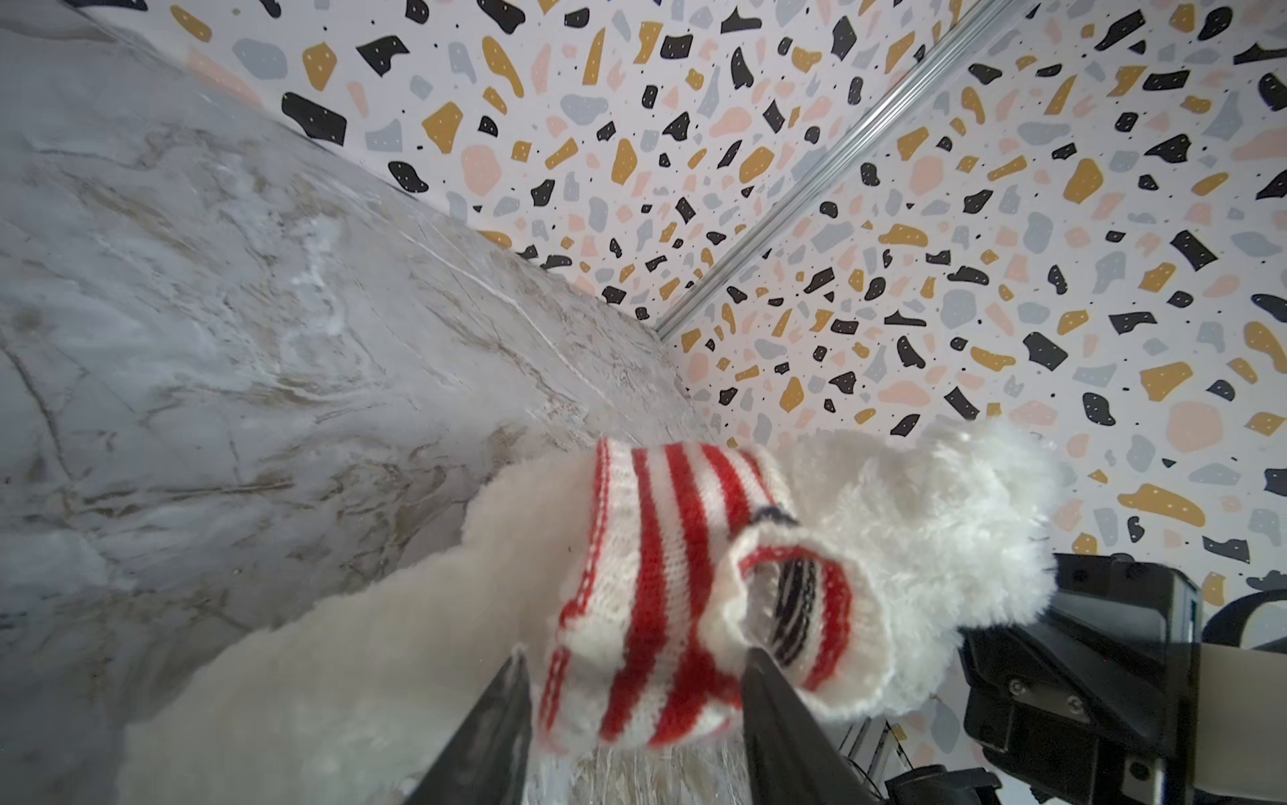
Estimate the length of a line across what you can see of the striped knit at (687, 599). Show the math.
Actual size: about 6.9 cm
Opposite edges: (574, 594), (851, 607)
Apparent size = sqrt((851 - 574)^2 + (607 - 594)^2) = 277 px
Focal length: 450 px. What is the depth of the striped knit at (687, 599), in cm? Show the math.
Depth = focal length * actual size / apparent size = 450 * 6.9 / 277 = 11.2 cm
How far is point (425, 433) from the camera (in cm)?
35.4
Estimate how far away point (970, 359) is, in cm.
71.9
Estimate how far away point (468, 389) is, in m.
0.420
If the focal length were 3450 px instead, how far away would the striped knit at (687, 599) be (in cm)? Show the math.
Depth = focal length * actual size / apparent size = 3450 * 6.9 / 277 = 85.9 cm
